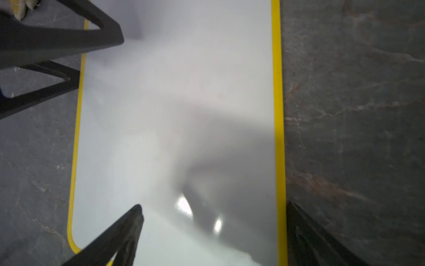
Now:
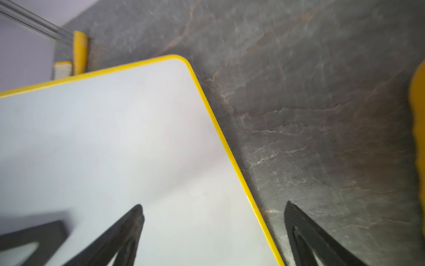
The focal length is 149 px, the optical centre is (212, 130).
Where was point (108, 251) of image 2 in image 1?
on the gripper
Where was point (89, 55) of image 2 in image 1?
out of view
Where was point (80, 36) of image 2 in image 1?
out of view
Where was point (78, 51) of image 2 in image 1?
out of view
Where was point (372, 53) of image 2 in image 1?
out of view
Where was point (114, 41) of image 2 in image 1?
out of view
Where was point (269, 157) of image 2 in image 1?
[386, 103]
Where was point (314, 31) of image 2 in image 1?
out of view
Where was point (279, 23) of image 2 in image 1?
out of view
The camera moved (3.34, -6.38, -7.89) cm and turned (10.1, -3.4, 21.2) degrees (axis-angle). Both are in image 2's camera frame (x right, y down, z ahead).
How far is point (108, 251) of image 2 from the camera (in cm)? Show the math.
Match in image 1: it moves with the camera, so can't triangulate
Depth by eye ≈ 6.8 cm
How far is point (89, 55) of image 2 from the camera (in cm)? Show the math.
Match in image 1: out of view, so can't triangulate
Depth by eye ≈ 34.6 cm
